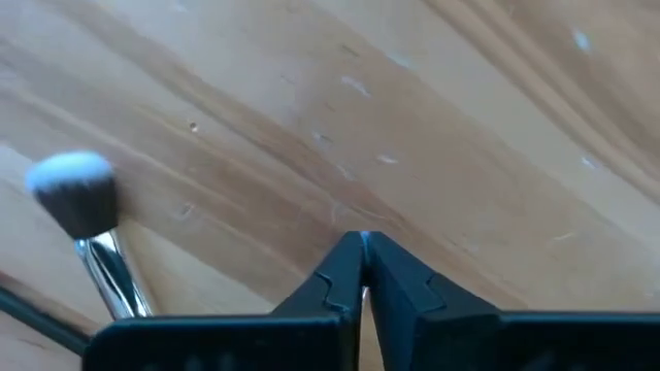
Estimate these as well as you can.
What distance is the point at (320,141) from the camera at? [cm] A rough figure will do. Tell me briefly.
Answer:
Somewhere near 10 cm.
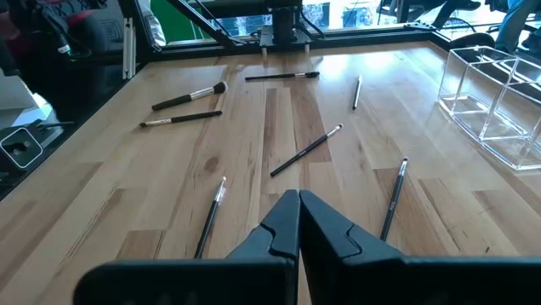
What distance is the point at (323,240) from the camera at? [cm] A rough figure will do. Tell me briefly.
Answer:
Somewhere near 7 cm.
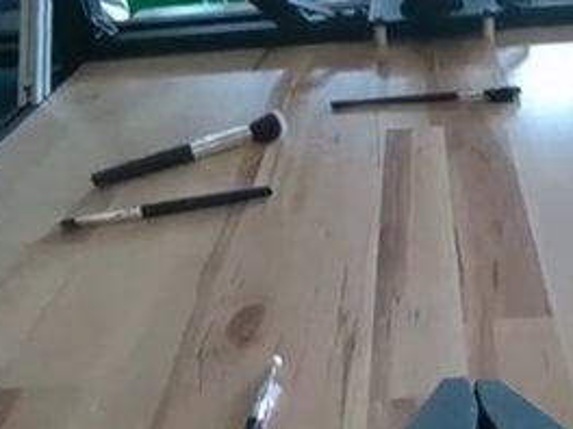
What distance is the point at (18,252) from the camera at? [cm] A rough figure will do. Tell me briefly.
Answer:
Somewhere near 47 cm.
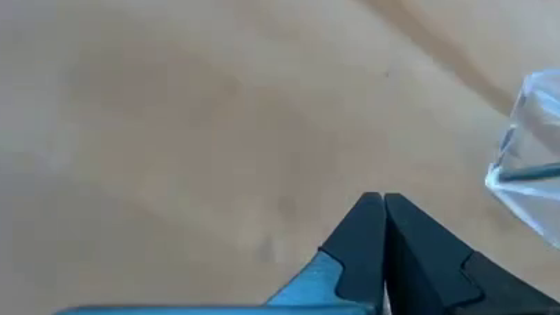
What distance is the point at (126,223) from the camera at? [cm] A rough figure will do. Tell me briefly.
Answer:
Somewhere near 13 cm.
